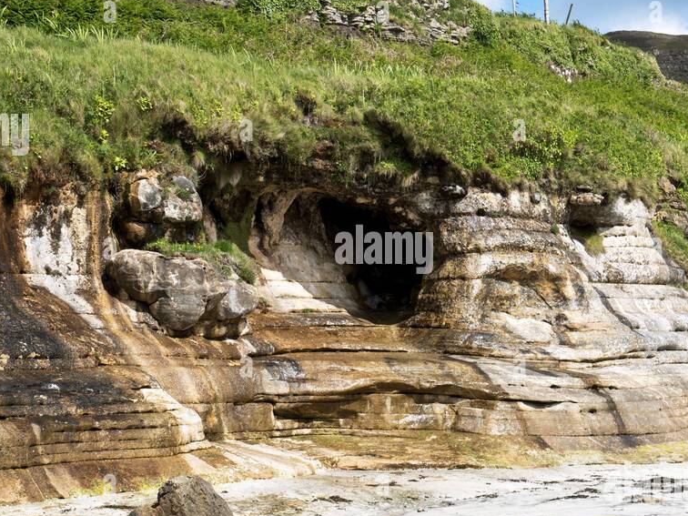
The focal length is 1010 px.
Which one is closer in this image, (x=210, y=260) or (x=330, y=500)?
(x=330, y=500)

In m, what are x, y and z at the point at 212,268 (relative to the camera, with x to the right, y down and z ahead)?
(-1.75, 0.15, 13.64)

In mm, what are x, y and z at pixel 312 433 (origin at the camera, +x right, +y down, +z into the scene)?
(-422, 2371, 13651)

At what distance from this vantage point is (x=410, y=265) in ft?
58.0

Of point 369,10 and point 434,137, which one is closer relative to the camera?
point 434,137

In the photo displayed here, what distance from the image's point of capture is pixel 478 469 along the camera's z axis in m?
12.7

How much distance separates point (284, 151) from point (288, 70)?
2448 mm

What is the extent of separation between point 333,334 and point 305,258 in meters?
2.52

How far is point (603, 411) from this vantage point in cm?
1402

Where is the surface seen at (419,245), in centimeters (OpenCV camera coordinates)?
(125, -21, 1682)

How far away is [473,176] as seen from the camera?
1634 cm

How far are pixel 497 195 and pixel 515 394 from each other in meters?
3.90

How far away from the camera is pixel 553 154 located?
56.9ft

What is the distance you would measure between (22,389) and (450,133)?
27.8 feet

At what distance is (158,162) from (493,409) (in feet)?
19.0

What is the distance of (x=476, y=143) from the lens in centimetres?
1650

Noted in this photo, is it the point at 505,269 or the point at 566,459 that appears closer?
the point at 566,459

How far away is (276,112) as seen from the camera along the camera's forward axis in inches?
628

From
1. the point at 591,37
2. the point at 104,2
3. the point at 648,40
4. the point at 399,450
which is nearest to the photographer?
the point at 399,450

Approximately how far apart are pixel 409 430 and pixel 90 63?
23.2 feet

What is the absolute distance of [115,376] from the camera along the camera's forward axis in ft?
37.8

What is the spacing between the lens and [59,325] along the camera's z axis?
1193 centimetres

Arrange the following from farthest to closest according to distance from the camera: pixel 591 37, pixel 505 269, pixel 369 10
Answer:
pixel 591 37
pixel 369 10
pixel 505 269
